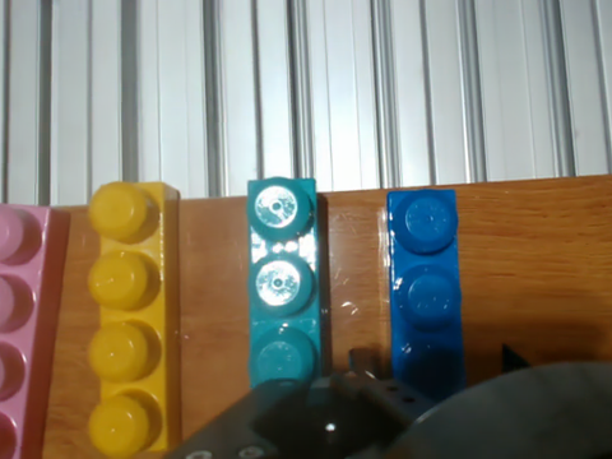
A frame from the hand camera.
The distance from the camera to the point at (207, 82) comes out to 31.1cm.
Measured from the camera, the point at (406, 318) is 24.1cm away.
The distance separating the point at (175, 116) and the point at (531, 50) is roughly 19.0cm.
